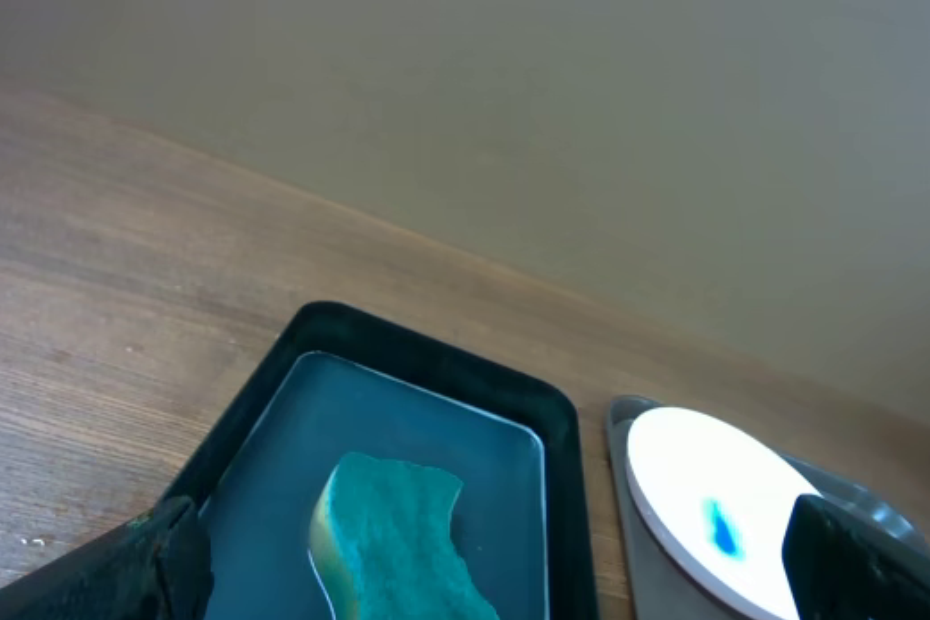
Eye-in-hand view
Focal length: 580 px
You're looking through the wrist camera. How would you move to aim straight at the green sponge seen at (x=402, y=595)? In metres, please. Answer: 0.038 metres left, 0.134 metres down
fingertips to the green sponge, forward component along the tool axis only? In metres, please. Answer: 0.094 metres
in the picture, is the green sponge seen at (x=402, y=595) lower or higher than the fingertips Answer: lower
